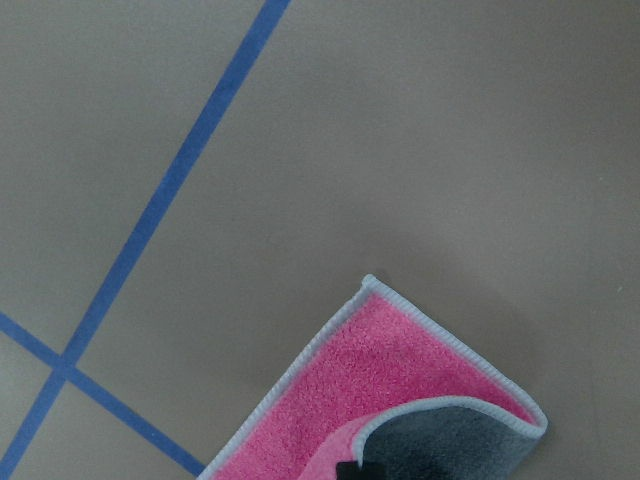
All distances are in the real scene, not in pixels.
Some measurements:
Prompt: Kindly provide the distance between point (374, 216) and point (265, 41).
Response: approx. 9.7 centimetres

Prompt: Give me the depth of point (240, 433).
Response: approx. 25.0 centimetres

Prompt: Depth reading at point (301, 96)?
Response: approx. 21.8 centimetres

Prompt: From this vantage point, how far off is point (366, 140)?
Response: approx. 21.6 centimetres

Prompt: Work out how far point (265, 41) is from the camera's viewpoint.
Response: approx. 21.6 centimetres

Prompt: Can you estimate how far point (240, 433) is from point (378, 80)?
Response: approx. 19.5 centimetres

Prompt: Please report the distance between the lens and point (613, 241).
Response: approx. 20.5 centimetres

